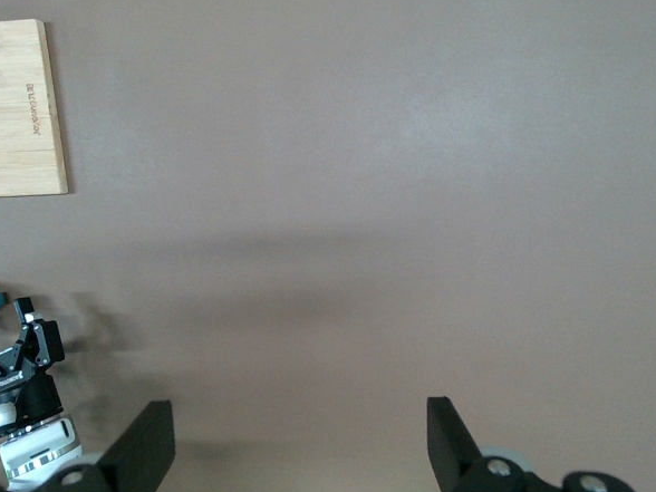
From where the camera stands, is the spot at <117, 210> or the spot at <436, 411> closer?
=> The spot at <436, 411>.
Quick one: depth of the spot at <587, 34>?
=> About 53 cm.
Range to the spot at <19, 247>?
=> About 66 cm.
